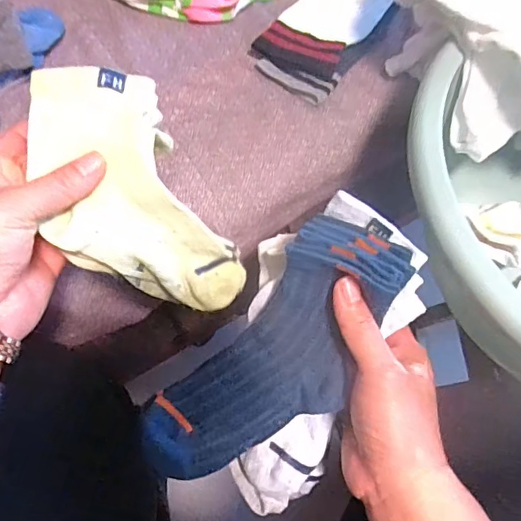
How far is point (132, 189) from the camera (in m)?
0.30
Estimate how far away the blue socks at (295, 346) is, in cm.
32.1
